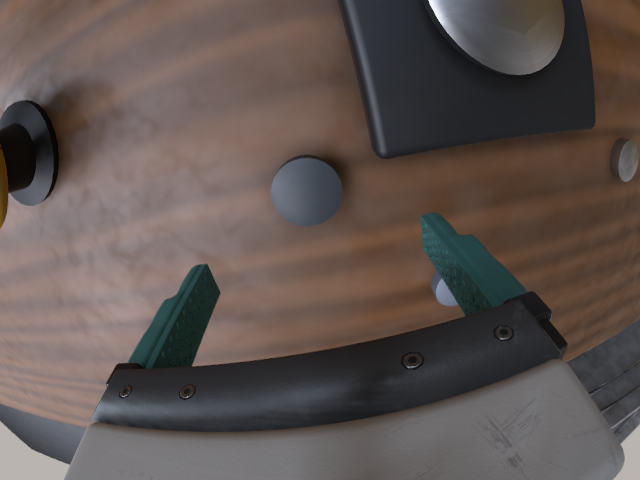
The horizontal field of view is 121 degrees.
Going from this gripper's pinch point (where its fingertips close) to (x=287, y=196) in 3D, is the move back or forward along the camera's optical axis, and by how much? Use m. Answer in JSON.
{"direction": "forward", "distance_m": 0.061}

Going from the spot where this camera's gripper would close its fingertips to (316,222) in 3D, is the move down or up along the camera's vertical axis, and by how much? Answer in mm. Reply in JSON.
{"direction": "up", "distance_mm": 21}

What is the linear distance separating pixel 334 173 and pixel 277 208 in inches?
1.92

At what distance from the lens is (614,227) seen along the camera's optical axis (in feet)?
0.833

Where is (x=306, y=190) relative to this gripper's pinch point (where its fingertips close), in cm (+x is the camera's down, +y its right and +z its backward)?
(-4.3, -0.7, -5.9)

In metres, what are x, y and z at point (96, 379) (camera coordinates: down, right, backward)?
(0.215, -0.344, -0.345)

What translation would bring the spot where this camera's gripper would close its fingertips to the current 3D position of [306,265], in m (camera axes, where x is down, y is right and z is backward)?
(0.013, -0.009, -0.108)

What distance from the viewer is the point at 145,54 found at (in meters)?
0.175

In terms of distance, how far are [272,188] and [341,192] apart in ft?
0.163

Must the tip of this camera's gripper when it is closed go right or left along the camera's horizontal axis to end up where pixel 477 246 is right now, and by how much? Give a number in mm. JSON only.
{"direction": "right", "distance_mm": 63}

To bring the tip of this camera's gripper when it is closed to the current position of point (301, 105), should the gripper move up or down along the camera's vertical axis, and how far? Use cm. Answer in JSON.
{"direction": "up", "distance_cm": 10.4}

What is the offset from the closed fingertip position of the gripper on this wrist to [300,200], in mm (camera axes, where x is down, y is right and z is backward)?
(-37, -11, -63)

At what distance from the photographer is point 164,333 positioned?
0.104 metres

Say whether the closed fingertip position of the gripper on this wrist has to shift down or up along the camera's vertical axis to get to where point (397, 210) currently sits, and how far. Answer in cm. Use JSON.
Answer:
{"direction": "up", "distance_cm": 3.2}

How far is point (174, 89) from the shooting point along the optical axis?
0.190m

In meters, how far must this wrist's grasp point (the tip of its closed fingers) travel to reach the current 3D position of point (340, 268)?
0.113

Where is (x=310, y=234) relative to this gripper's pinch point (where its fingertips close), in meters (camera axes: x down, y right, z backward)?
(-0.013, -0.005, -0.095)

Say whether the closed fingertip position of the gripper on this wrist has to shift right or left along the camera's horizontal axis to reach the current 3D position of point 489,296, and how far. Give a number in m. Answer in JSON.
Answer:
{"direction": "right", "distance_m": 0.055}

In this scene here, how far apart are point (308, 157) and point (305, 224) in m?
0.050

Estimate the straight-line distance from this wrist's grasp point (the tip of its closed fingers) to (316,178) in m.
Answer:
0.076
